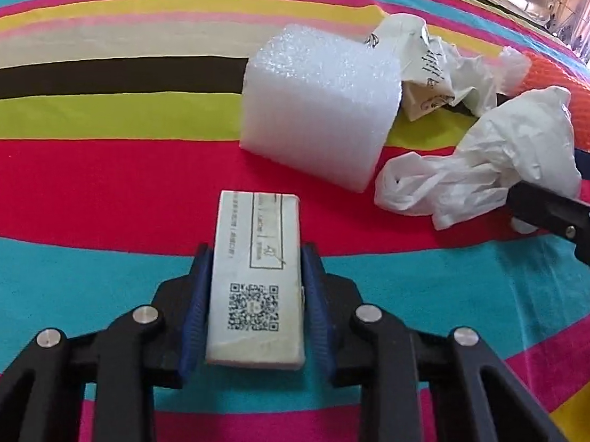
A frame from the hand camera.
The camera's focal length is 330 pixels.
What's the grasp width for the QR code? 0.017 m
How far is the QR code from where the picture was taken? 0.101 m
